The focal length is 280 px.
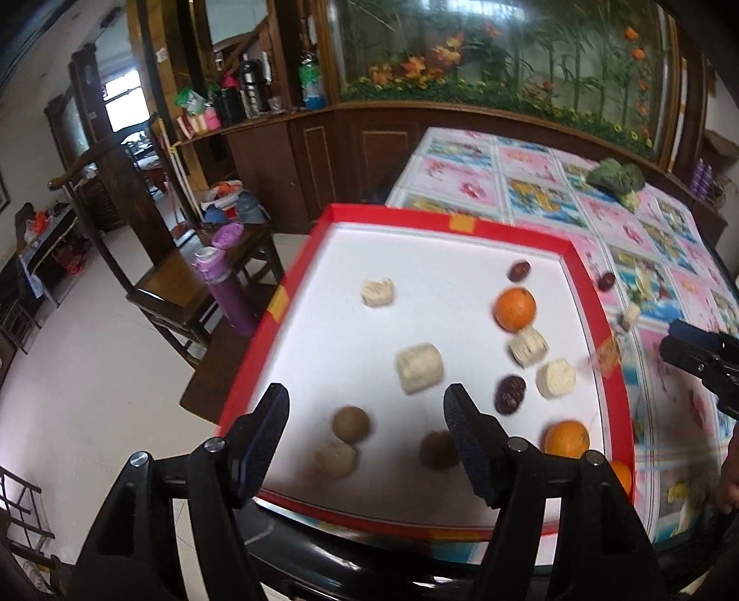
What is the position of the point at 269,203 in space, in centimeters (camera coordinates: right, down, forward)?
(-57.3, -64.8, 153.9)

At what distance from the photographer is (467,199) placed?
0.349m

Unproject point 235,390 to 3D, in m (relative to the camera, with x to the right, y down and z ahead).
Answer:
(-0.079, 0.047, 0.154)

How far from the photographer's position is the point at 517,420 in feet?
0.514

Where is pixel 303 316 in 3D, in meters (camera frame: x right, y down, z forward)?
(-0.049, 0.003, 0.219)

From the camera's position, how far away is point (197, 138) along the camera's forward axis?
1.248 m

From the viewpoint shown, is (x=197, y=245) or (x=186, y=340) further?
(x=186, y=340)

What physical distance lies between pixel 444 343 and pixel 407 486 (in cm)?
10.1

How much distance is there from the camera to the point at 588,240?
284 millimetres

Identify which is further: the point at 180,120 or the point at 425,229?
the point at 180,120

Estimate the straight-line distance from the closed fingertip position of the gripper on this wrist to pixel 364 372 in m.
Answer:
0.056

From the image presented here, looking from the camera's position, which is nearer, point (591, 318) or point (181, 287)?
point (591, 318)

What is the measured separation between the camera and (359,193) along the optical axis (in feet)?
4.993

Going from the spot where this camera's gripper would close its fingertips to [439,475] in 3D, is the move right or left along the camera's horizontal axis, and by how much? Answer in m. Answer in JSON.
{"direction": "right", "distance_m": 0.042}

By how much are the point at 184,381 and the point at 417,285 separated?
1193 mm

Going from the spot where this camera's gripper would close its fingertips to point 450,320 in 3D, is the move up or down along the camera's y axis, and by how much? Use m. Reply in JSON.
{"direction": "up", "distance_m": 0.029}

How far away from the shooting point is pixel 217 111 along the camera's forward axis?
108.5cm

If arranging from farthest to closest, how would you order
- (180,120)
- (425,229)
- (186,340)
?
(180,120), (186,340), (425,229)

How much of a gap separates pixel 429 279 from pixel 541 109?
1.349m

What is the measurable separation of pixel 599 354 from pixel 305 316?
23.1 cm

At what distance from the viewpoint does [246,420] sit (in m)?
0.086

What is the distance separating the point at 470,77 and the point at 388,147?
567 millimetres

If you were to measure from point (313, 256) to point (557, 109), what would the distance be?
142.4cm

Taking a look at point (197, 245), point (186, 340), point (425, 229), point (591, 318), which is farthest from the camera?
point (186, 340)

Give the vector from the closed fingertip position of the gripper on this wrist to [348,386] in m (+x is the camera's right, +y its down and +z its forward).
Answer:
(-0.011, 0.013, 0.050)

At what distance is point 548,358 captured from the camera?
18.4 cm

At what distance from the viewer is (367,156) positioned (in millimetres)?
1323
